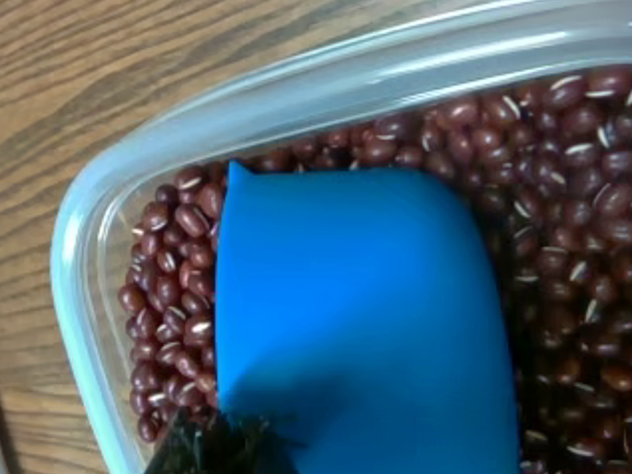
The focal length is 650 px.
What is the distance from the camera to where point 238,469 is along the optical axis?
7.7 cm

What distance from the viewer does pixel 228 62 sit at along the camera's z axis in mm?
197

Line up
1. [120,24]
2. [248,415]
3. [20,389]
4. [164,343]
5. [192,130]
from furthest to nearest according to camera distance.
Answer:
[20,389] → [120,24] → [164,343] → [192,130] → [248,415]

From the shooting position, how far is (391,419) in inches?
4.06

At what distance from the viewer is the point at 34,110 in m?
0.237

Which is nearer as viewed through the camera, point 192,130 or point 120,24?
point 192,130

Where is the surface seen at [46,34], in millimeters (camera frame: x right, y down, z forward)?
(-98, -74, 224)

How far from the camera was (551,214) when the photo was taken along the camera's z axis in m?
0.132

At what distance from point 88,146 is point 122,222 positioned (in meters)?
0.095

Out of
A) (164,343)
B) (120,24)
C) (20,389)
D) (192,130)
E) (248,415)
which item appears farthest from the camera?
(20,389)

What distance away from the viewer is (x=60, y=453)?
286 mm

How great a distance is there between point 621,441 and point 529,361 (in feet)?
0.074

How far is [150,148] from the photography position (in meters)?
0.130

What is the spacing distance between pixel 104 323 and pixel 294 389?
2.87 inches

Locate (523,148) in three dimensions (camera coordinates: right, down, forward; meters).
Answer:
(0.040, -0.017, 0.131)

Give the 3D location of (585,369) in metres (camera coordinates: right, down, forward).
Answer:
(0.053, 0.026, 0.137)

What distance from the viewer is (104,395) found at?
155 millimetres

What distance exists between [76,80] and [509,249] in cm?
16.4

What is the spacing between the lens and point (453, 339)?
0.108 m

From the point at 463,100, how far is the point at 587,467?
0.262 ft

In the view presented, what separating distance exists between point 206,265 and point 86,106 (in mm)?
115

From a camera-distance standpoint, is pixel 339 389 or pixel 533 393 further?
pixel 533 393
